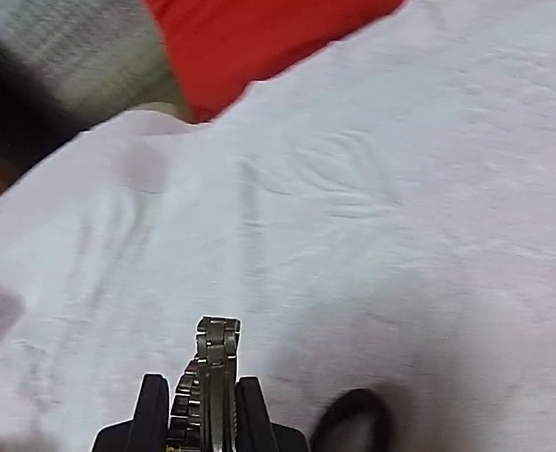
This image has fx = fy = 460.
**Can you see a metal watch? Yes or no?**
yes

